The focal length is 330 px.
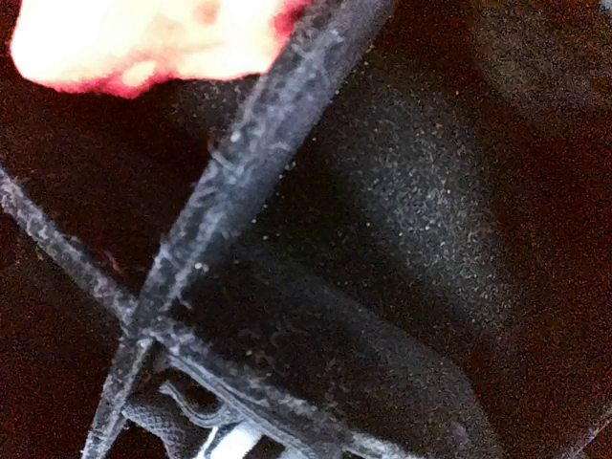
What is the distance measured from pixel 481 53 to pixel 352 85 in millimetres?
32

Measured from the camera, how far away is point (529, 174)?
0.218 ft

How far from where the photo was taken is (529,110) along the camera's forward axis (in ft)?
0.20

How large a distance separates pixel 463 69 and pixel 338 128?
0.03 metres

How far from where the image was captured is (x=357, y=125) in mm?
70

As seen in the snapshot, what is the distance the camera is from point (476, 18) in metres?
0.06

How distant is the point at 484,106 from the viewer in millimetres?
64

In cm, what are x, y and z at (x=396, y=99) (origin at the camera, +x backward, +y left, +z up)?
(-6.7, -2.2, 2.9)

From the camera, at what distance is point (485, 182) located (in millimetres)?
69

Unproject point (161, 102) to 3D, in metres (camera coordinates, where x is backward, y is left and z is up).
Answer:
(-0.075, 0.035, 0.032)

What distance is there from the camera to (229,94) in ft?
0.24

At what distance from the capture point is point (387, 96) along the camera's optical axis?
0.07m

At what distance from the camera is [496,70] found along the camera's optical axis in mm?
61

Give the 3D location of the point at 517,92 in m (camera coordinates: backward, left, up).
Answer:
(-0.061, -0.053, 0.033)
